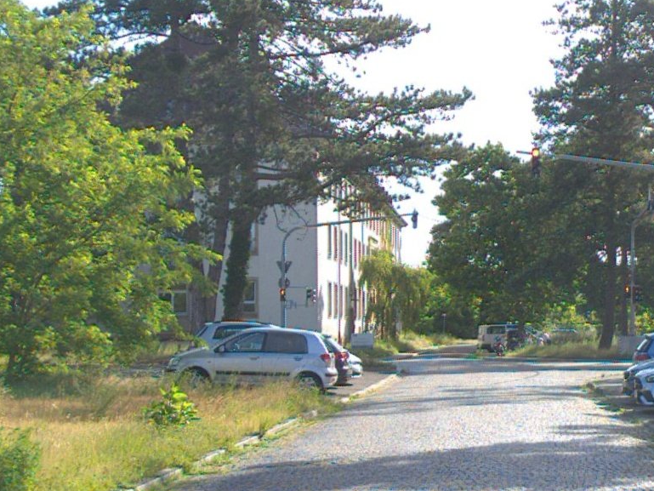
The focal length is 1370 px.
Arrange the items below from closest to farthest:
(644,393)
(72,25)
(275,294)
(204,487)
(204,487) → (644,393) → (72,25) → (275,294)

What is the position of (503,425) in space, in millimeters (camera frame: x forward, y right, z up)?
(21646, 2799, -2718)

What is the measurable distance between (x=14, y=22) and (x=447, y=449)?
598 inches

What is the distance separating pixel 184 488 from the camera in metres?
14.3

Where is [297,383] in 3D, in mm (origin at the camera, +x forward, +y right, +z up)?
(28380, -593, -2690)

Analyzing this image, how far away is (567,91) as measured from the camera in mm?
75653

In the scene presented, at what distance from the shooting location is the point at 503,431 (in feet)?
66.6

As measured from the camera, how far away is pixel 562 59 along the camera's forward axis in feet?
240

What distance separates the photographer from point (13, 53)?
96.3 feet

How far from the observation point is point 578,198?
7442cm

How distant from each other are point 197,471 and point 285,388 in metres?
12.4

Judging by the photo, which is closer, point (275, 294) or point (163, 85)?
point (163, 85)

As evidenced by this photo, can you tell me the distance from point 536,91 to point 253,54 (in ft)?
81.7

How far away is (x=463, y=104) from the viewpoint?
52.5 metres

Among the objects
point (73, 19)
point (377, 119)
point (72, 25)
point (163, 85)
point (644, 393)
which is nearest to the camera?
point (644, 393)

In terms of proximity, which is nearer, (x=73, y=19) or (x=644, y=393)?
(x=644, y=393)

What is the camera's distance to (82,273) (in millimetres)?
28643

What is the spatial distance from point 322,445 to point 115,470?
17.5 feet

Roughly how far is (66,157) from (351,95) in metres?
25.9

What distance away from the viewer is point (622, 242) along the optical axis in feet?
230

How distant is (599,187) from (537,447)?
177 ft

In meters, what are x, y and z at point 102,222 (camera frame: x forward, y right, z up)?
(30.17, -4.70, 0.44)

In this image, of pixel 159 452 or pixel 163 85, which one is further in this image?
pixel 163 85
